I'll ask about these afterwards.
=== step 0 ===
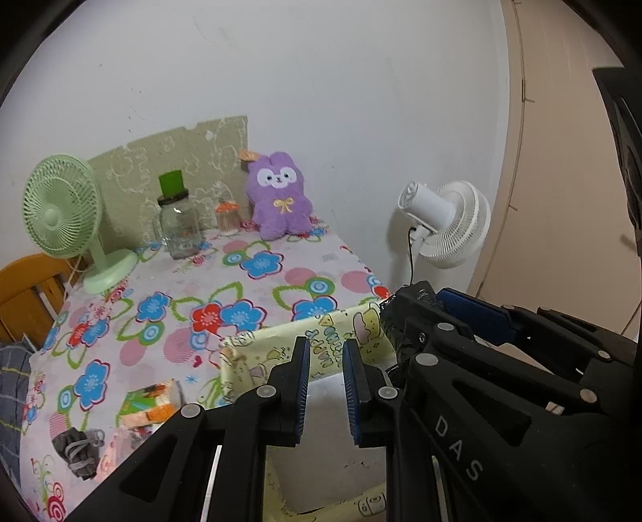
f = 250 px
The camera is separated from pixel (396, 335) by 12.9 cm.
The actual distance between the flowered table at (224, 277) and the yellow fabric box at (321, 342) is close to 27.7 cm.
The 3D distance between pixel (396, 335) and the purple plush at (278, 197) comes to 44.9 cm.
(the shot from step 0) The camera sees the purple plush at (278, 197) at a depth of 50.3 cm.
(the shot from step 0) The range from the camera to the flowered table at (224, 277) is 41.8 cm.
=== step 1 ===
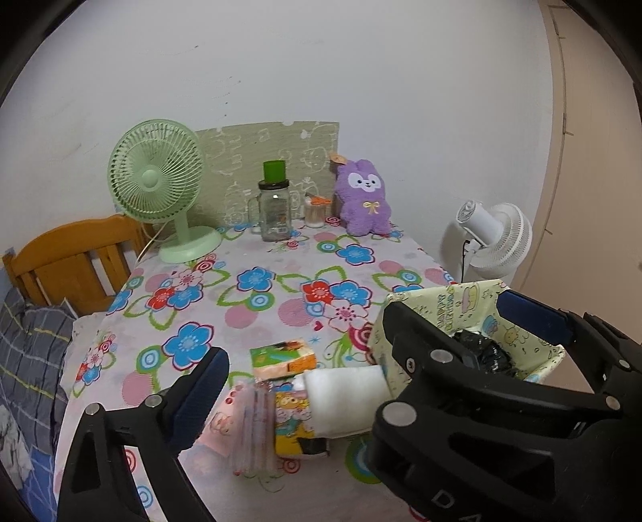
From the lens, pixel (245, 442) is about 19.8 cm away.
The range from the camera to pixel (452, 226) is 84.2 cm.
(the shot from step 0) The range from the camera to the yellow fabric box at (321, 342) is 21.0 cm.
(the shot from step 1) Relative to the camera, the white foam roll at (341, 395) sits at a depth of 22.1 cm.
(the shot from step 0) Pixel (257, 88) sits 44.0 cm from the camera.
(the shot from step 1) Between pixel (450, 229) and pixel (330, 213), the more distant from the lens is pixel (450, 229).
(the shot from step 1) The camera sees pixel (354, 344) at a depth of 32.6 cm.
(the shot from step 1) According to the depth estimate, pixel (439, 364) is 6.0 cm from the camera.
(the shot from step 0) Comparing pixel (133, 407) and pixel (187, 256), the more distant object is pixel (187, 256).
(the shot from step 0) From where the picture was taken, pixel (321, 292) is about 38.6 cm away.
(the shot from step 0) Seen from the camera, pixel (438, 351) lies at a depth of 7.7 cm.
